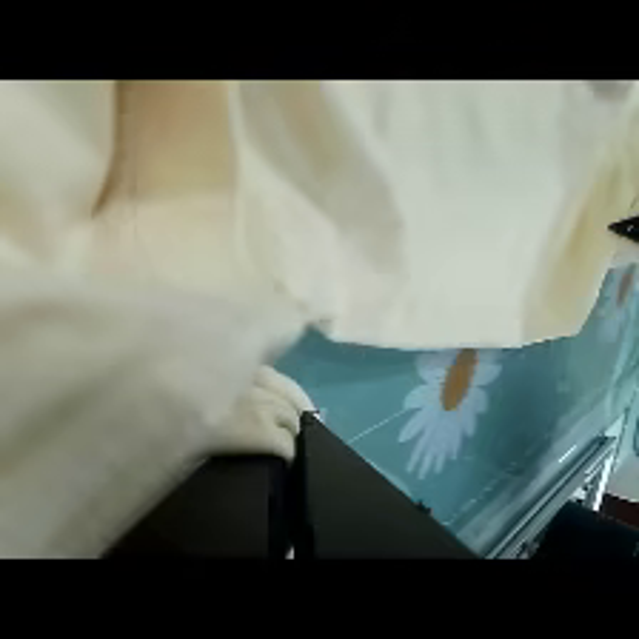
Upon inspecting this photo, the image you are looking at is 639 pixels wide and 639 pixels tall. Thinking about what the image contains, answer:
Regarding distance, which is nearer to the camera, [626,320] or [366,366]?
[366,366]

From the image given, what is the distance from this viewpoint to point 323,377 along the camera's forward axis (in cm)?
29.8

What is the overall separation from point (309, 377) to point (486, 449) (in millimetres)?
236

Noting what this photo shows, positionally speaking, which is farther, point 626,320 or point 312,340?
point 626,320

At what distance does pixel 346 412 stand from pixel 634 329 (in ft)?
1.67

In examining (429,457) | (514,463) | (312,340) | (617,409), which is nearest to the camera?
(312,340)

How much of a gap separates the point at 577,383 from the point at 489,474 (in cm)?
16.2

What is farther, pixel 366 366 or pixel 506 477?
pixel 506 477

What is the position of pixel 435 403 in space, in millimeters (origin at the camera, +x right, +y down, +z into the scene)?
(78, 42, 391)

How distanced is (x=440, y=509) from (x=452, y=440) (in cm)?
5.1

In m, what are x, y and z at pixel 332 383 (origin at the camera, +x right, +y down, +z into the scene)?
(0.015, 0.024, 0.304)

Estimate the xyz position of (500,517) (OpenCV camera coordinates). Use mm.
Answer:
(162, 150, 547)

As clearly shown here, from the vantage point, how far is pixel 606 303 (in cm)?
60.0

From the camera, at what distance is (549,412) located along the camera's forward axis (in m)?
0.57

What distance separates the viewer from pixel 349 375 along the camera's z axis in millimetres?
313

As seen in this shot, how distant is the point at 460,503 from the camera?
472mm

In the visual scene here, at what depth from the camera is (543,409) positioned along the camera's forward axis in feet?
1.81

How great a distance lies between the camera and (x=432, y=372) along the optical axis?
1.237 feet

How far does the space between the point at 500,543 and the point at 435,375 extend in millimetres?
251

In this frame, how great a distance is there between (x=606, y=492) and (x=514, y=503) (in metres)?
0.32

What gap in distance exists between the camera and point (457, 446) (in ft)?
1.43

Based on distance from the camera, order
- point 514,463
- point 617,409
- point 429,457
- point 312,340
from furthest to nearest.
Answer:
point 617,409 → point 514,463 → point 429,457 → point 312,340

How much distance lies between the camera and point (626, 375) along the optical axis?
0.74 meters
